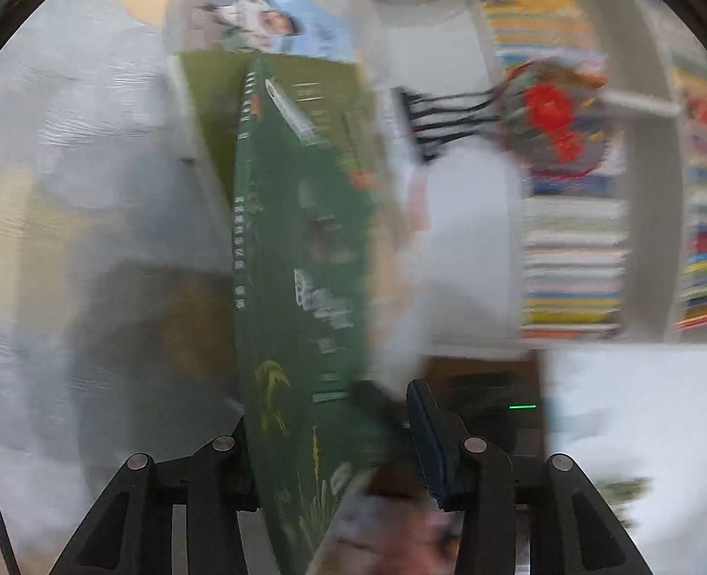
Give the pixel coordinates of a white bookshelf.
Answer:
[643,225]

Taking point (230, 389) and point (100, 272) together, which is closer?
point (100, 272)

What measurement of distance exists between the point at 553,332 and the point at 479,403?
1.369 ft

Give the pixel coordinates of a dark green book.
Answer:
(303, 295)

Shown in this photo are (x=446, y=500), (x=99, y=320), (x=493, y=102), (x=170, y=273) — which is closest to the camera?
(x=446, y=500)

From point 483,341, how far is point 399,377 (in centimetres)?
23.1

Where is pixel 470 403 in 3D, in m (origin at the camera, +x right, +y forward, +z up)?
(0.101, 0.231, -0.098)

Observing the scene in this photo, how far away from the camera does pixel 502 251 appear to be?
1.604 feet

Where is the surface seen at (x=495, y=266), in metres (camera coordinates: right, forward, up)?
(0.258, 0.504, 0.041)

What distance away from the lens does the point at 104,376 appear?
88mm

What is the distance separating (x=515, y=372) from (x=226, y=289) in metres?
0.55

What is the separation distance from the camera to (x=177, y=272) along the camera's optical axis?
123mm

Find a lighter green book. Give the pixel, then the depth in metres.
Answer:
[216, 108], 0.124 metres

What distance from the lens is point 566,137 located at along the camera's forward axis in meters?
0.33

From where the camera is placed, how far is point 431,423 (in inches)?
3.55

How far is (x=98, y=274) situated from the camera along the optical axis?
88mm

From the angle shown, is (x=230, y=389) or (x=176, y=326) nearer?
(x=176, y=326)

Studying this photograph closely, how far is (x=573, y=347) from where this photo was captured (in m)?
0.48

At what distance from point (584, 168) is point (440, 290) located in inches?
14.12

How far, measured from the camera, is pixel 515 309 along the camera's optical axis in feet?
1.69
